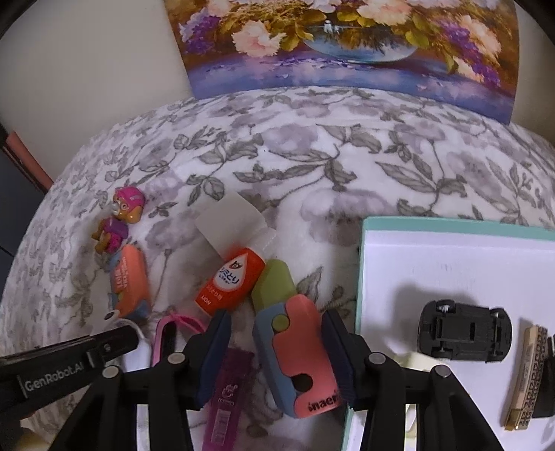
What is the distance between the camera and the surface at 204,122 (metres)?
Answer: ~0.318 m
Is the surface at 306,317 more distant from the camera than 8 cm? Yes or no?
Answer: yes
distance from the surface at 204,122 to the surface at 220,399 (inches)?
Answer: ~13.5 in
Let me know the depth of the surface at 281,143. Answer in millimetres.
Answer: ~235 mm
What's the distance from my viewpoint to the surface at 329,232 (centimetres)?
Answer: ~17.1 cm
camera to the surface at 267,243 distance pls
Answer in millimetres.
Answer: ~161 mm
